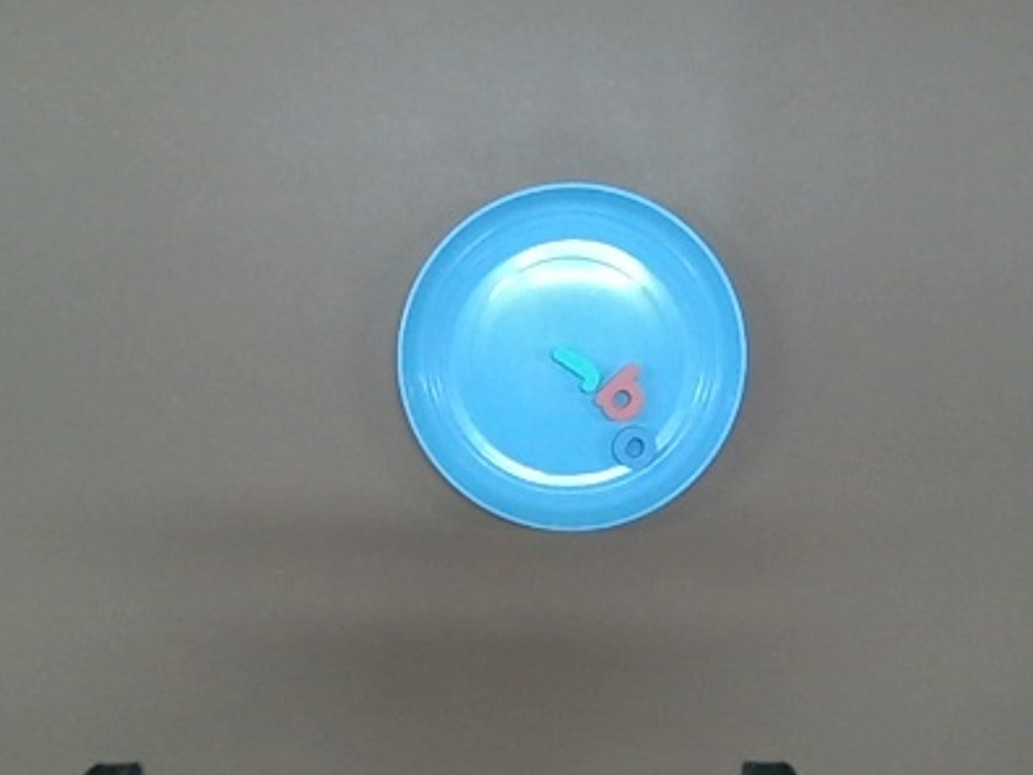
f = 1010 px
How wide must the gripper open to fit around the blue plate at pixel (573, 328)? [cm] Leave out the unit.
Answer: 19.7
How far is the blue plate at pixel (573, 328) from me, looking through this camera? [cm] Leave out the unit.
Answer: 58.8
